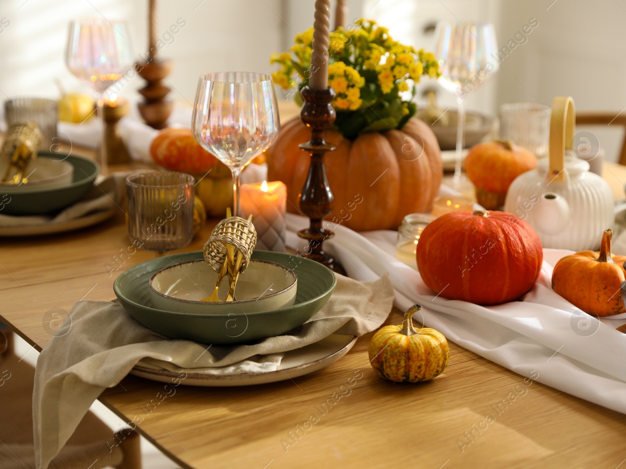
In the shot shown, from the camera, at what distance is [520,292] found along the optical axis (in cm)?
92

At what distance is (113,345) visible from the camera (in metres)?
0.77

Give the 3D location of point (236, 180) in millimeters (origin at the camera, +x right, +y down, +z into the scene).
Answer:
(-114, -81, 1023)

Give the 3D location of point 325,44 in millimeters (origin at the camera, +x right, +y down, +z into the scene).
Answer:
(18, -263, 944)

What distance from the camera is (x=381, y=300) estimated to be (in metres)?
0.91

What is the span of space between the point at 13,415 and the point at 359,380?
781mm

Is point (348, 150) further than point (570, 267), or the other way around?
point (348, 150)

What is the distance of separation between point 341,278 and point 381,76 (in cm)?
42

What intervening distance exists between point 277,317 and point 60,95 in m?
3.36

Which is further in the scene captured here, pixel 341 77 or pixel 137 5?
pixel 137 5

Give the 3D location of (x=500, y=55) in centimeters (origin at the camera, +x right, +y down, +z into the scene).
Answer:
(104, -99, 378)

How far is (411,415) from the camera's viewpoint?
689 millimetres

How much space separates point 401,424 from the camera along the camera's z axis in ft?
2.20

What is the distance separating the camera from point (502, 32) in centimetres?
393

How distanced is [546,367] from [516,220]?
241mm

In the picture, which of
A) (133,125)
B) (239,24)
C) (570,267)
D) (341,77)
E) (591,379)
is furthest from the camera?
(239,24)

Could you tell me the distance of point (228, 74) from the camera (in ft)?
3.42

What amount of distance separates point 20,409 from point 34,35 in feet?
9.03

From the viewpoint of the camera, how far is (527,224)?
0.95m

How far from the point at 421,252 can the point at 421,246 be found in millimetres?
10

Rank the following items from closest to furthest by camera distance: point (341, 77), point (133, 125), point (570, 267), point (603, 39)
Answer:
point (570, 267) < point (341, 77) < point (133, 125) < point (603, 39)

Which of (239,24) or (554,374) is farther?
(239,24)

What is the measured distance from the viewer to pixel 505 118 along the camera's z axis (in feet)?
5.32
